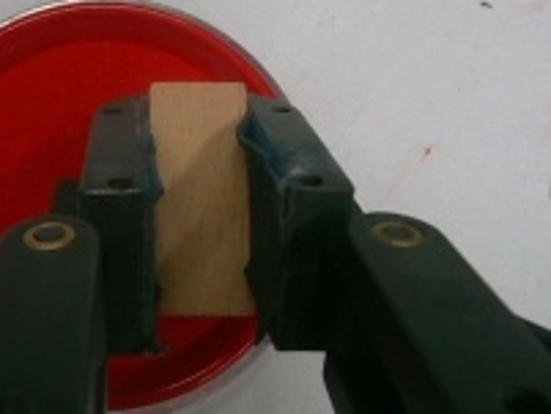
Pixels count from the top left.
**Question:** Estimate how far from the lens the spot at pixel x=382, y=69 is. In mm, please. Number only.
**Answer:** 139

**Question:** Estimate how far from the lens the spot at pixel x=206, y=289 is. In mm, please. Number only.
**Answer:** 99

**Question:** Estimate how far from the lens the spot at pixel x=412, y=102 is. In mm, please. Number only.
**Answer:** 140

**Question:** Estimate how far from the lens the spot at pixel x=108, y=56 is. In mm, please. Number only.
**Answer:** 111

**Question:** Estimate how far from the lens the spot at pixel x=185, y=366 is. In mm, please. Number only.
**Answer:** 106

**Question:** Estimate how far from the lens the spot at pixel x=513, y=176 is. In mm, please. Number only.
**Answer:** 144

